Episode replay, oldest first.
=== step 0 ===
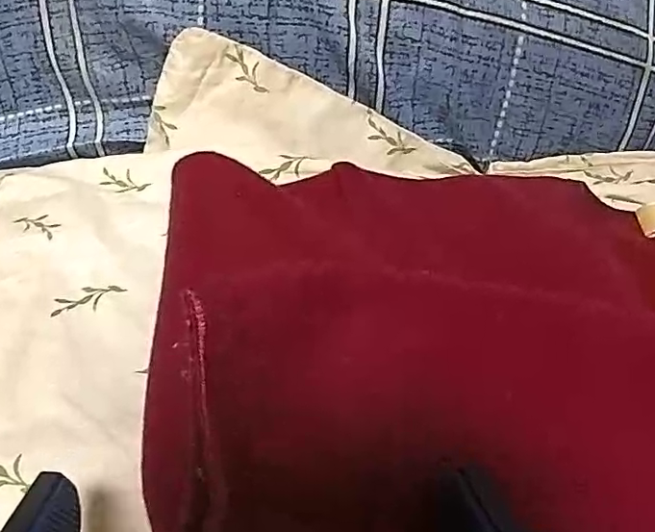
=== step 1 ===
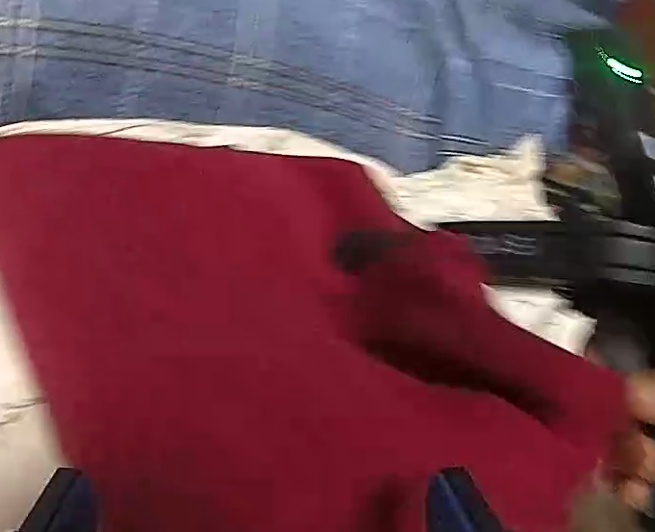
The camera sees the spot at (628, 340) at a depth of 19.0 centimetres.
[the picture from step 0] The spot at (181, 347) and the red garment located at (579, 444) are 8.8 centimetres apart.
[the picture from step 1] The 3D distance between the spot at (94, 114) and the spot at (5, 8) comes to 8.5 centimetres.
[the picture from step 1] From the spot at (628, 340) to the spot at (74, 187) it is 22.6 centimetres.
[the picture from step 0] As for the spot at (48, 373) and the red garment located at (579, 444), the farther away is the spot at (48, 373).
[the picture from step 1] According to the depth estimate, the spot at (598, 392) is 16.7 centimetres from the camera.
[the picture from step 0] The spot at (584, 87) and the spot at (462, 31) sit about 6.8 centimetres from each other.
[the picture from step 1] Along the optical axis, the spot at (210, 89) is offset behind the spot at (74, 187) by 13.0 centimetres.
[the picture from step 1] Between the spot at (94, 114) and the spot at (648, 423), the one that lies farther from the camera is the spot at (94, 114).
